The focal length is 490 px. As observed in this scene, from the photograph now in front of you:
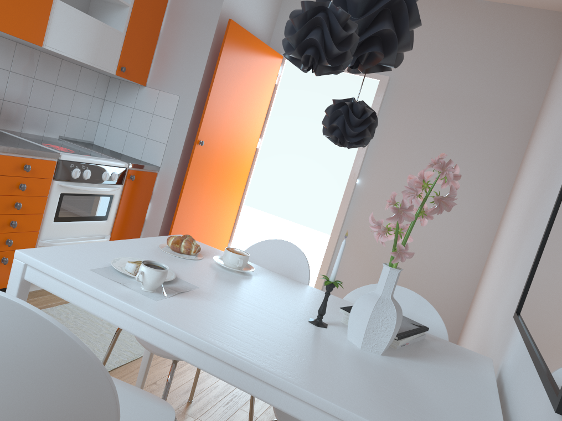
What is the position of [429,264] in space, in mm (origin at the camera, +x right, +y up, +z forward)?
(1163, -420, 3882)

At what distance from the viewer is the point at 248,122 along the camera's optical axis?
13.4ft

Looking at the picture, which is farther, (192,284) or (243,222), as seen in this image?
(243,222)

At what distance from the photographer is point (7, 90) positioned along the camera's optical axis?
3051 millimetres

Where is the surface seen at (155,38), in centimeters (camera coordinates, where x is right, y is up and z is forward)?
(-94, 129, 363)

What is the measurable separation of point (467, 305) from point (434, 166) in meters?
2.81

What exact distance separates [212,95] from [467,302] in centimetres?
246

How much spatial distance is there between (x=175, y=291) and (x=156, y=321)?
210 mm

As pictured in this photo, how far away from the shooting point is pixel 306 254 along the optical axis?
12761 mm

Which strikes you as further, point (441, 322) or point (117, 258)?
point (441, 322)

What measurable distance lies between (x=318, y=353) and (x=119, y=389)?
587mm

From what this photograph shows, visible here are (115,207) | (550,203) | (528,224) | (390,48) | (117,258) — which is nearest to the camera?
(390,48)

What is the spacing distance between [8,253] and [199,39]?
1.96 meters

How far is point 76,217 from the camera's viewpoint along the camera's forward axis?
3027 millimetres

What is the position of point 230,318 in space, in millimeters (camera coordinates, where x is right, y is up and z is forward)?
(-134, -284, 1291)

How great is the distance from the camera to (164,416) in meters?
1.29

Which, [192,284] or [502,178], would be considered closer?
[192,284]

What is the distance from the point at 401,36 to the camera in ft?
4.30

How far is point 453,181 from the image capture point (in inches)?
53.1

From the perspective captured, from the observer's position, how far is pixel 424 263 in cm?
390

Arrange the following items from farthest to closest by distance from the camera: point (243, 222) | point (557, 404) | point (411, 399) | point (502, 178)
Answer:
point (243, 222)
point (502, 178)
point (411, 399)
point (557, 404)

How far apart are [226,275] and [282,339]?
48cm

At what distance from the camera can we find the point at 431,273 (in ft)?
12.7
